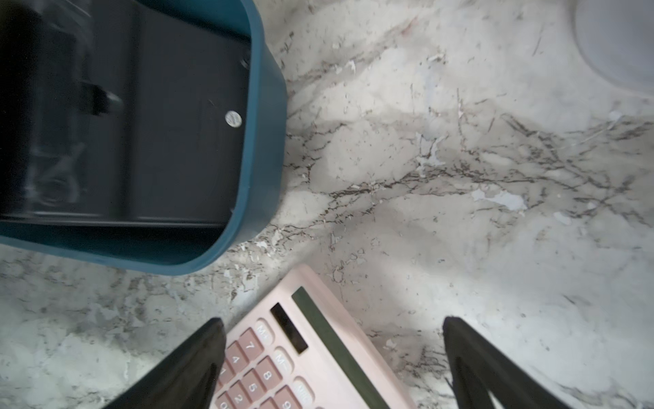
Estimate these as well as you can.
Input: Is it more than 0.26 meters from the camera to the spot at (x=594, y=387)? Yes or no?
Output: No.
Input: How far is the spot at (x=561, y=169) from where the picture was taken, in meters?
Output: Its depth is about 0.143 meters.
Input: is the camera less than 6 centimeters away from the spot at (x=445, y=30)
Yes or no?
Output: No.
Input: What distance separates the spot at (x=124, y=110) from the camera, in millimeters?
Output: Looks like 118 millimeters.
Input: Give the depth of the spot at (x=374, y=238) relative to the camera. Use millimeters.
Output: 167 millimeters, roughly.
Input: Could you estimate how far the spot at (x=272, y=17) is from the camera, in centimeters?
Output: Its depth is about 19.3 centimeters.
